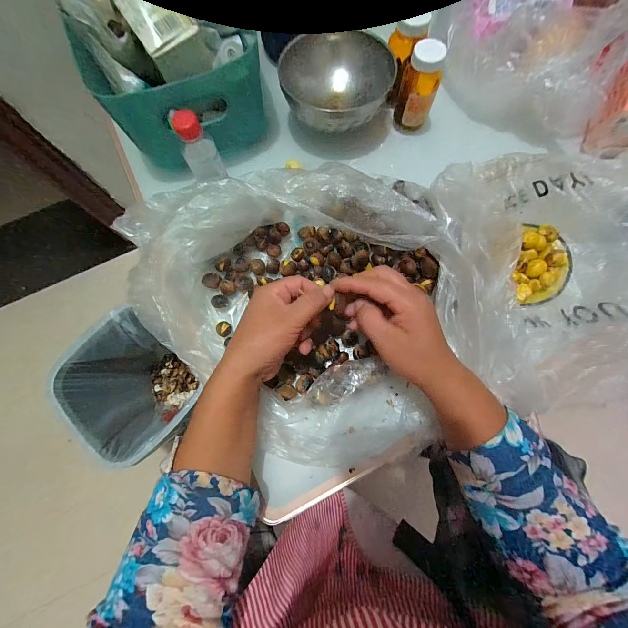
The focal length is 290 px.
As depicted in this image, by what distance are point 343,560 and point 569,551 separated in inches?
11.28

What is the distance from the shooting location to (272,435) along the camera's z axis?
305 mm

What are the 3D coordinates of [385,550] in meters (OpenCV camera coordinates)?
(0.101, 0.332, 0.401)

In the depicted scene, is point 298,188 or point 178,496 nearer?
point 178,496

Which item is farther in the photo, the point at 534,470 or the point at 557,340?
the point at 557,340

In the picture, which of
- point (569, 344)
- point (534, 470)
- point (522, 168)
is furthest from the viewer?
point (522, 168)

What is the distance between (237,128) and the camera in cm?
39.9

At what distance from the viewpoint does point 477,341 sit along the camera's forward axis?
0.871 ft

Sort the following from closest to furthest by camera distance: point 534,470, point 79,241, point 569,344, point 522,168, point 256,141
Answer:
point 534,470 → point 569,344 → point 522,168 → point 256,141 → point 79,241

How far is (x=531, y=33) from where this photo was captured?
0.361m

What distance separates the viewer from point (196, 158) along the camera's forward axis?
1.197ft

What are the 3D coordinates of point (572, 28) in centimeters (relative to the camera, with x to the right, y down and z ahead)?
(30.8, -34.1, 34.1)

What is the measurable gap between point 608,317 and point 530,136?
0.903 ft

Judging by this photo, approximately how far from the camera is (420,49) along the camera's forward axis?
1.135ft

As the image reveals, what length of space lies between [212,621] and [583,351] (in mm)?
443

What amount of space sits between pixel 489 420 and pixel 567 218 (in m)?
0.295

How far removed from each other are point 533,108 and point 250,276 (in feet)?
1.453

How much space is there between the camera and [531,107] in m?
0.386

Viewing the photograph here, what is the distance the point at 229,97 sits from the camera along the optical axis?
1.226 ft

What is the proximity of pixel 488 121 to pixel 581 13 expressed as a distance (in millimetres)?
126

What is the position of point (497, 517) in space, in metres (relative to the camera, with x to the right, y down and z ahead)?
(0.155, 0.172, 0.241)

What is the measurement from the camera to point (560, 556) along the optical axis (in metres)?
0.212
